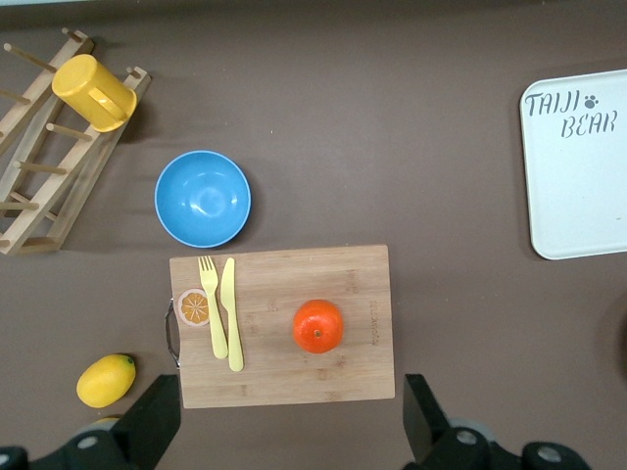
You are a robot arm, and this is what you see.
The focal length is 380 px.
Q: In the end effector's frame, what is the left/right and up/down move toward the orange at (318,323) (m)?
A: right: 0.013; down: 0.083
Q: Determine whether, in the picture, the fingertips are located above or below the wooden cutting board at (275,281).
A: Below.
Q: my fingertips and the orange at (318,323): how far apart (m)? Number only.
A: 0.357
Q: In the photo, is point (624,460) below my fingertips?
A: Yes.
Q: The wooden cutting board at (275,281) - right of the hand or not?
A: No.
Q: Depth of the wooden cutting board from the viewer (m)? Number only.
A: 0.571
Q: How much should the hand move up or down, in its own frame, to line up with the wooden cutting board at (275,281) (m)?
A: down: 0.037
